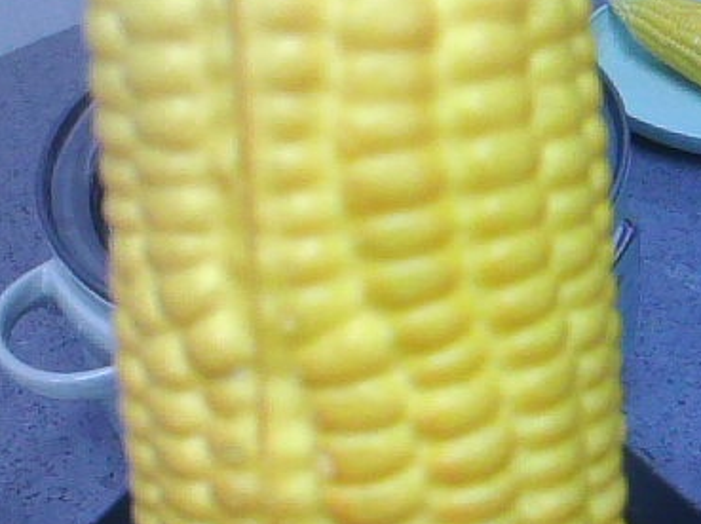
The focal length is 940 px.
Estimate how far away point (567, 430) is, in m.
0.084
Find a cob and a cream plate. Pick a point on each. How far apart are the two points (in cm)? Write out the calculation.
Cob: at (352, 130), depth ≈ 7.2 cm
Cream plate: at (677, 114), depth ≈ 59.9 cm
Difference across the image ≈ 20.6 cm
Depth difference = 59.9 - 7.2 = 52.7 cm
Total distance = √(difference across the image² + depth difference²) = √(20.6² + 52.7²) = 56.6 cm
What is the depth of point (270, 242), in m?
0.074
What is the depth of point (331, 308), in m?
0.075
